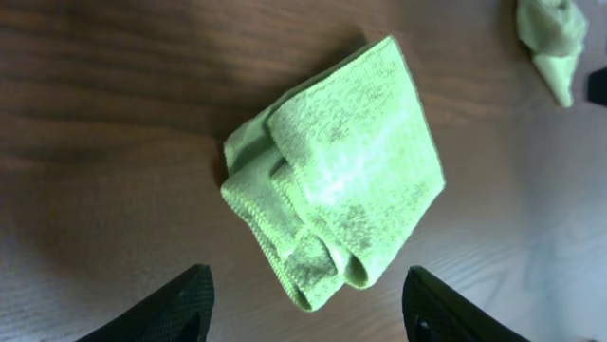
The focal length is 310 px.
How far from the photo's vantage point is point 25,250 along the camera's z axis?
5.15 inches

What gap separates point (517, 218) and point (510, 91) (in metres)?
0.167

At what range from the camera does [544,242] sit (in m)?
0.430

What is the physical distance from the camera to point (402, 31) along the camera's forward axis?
285 mm

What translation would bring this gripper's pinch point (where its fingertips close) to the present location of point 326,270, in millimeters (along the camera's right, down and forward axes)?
(13, 24, 87)

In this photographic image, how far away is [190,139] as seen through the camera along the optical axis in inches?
6.77

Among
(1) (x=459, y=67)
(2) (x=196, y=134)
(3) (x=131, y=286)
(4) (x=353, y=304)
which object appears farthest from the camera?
(1) (x=459, y=67)

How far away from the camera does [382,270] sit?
0.189 meters

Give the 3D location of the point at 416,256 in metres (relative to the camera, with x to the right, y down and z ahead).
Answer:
(0.099, 0.076, 0.273)

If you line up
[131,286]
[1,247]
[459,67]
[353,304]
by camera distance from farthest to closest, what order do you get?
[459,67]
[353,304]
[131,286]
[1,247]

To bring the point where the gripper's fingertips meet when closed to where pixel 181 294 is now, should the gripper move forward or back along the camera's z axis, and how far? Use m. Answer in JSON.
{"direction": "back", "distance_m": 0.022}

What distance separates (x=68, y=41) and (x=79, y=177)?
0.212 ft

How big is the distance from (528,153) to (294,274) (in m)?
0.407

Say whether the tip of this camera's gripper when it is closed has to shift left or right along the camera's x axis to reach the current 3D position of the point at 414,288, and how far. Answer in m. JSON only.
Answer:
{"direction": "right", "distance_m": 0.032}

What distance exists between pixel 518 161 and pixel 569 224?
0.644 ft

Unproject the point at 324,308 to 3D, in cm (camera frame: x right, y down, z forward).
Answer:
(1.3, 9.5, 21.4)

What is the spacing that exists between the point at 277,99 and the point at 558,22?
1.421 ft

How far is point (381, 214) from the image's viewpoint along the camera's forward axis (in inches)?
8.06

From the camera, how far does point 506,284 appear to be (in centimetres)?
36.1

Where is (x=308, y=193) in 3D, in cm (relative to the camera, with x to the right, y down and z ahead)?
(0.2, 1.2, 17.0)

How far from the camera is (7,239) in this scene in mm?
128

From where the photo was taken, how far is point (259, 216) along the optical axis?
0.526 ft

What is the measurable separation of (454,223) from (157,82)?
0.290 m

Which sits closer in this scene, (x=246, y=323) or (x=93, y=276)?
(x=93, y=276)

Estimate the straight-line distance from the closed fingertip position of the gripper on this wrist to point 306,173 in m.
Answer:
0.079

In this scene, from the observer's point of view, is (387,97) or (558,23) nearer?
(387,97)

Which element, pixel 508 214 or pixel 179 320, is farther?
pixel 508 214
